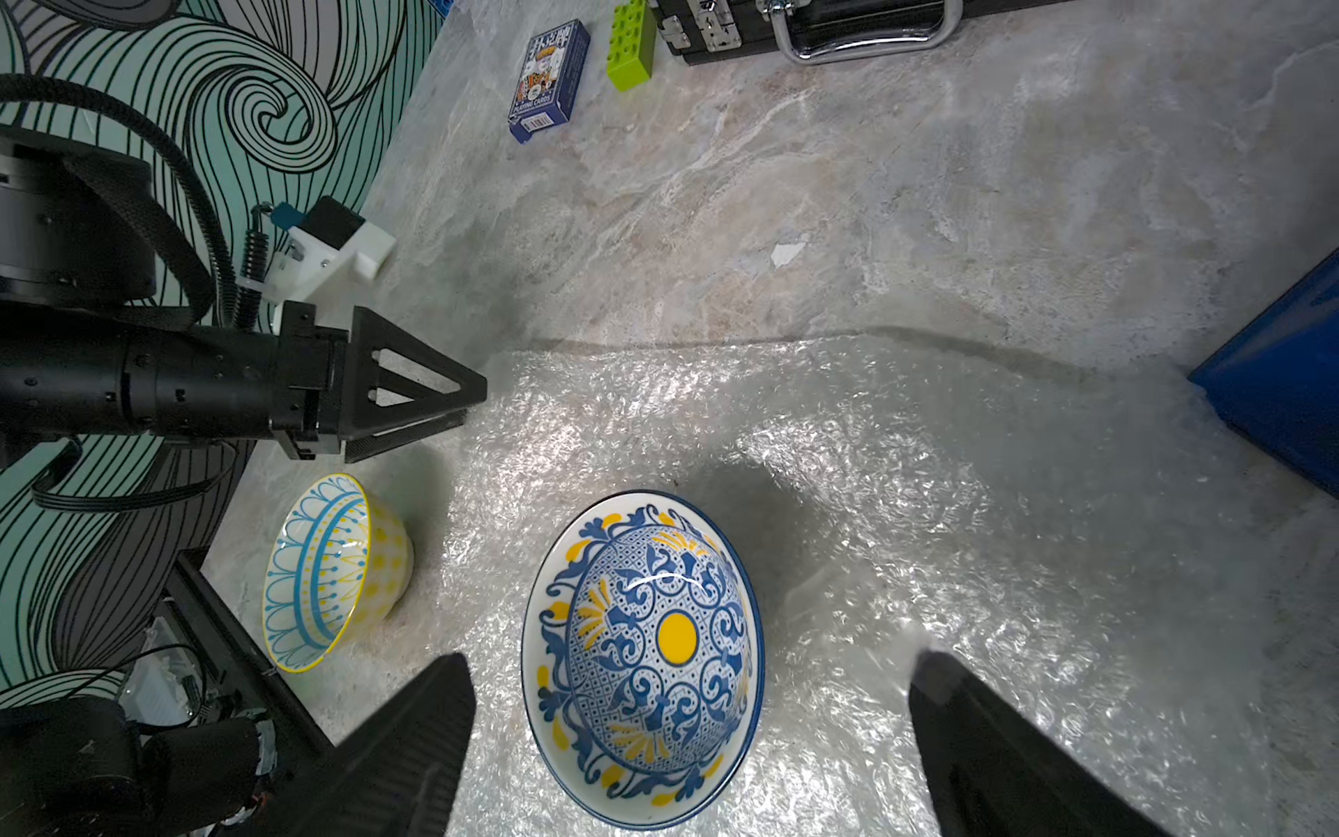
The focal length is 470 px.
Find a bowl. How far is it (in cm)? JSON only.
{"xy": [341, 559], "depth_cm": 36.3}
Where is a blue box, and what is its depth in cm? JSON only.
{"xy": [555, 54], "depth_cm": 43.5}
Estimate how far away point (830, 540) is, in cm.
23.0
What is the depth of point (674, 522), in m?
0.218
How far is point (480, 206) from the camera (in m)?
0.451
